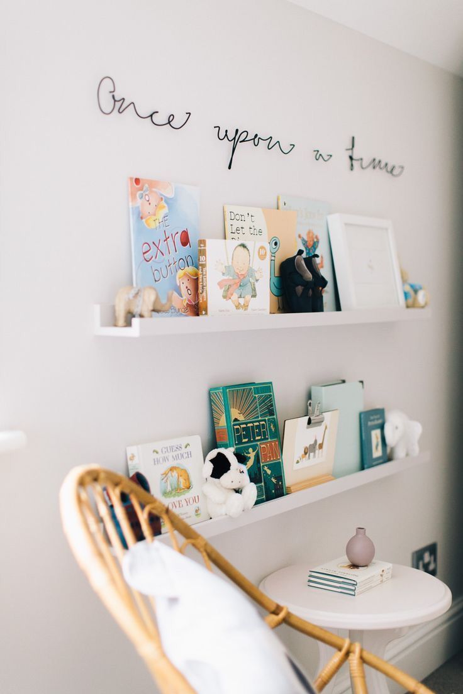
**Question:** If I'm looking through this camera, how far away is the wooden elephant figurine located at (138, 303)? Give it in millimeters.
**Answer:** Somewhere near 1792 millimeters.

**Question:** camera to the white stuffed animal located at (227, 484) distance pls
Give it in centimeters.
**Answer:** Close to 193.7 centimeters.

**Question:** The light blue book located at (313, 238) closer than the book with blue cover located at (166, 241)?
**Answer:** no

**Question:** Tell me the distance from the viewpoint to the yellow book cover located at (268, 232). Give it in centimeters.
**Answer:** It's roughly 209.4 centimeters from the lens.

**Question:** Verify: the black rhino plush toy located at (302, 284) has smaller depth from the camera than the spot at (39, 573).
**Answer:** no

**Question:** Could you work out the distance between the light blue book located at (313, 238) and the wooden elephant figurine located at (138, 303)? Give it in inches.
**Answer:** About 23.4 inches.

